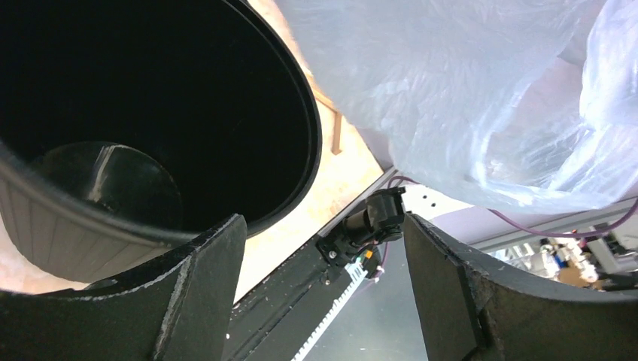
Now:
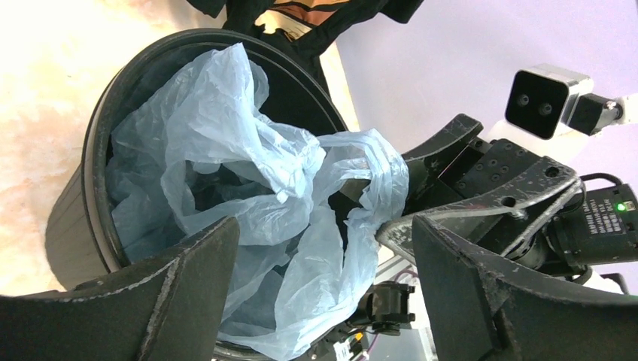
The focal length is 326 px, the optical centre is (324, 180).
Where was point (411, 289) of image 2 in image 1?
[402, 189]
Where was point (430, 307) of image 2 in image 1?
on the gripper
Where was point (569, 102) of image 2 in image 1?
moved
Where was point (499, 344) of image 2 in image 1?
on the gripper
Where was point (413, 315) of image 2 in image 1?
[408, 213]
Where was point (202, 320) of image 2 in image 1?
on the gripper
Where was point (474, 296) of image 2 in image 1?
on the gripper
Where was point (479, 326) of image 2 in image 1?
on the gripper
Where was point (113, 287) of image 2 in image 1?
on the gripper
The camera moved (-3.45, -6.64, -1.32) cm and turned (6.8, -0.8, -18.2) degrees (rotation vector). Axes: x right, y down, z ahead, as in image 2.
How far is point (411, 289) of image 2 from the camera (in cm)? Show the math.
Same point in image 1: (402, 189)
Lens distortion: small
Without the rotation = (402, 189) rotated by (-6.8, 0.8, 18.2) degrees = (395, 253)
Shift in y = 253 - 289 = -36 px
Pixels from centre = 253 - 180 = 73 px
Depth = (focal length · move down - pixels from centre · move ahead) / shift = (326 · (-6.64) - 73 · (-1.32)) / (-36) = (-2164.64 - (-96.36)) / (-36) = -2068.28 / (-36) = 57.5 cm
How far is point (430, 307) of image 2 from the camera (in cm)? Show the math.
Same point in image 1: it moves with the camera, so can't triangulate
Depth by eye ≈ 12.0 cm
